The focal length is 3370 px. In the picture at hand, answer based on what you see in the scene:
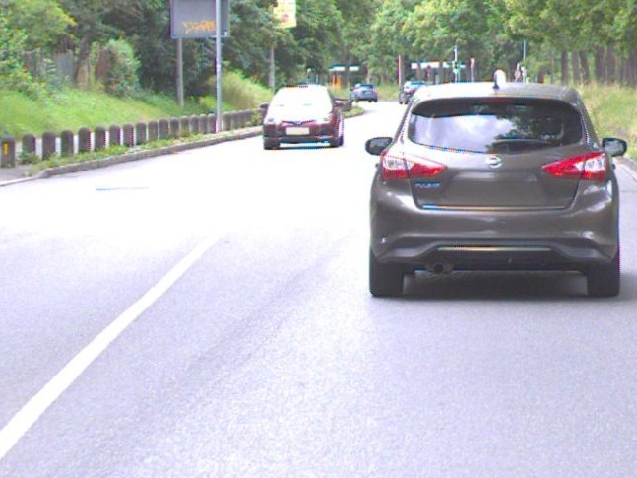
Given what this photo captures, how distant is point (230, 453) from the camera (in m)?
14.0

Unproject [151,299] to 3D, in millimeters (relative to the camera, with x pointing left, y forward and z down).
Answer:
(1167, 23808, 418)

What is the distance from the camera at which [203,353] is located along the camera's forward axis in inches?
747

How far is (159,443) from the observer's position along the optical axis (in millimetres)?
14335

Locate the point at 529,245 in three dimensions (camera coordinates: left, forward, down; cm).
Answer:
(-141, 2254, 5)

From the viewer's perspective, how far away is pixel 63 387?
1684cm

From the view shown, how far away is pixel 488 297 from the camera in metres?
24.1

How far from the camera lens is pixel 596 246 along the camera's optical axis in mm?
22457

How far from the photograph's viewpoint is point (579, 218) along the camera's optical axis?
74.2ft

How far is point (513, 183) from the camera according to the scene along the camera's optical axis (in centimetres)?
2252

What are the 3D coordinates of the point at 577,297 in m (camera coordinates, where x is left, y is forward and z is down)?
(-1.85, 24.15, 0.41)

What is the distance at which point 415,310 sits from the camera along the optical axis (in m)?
22.6
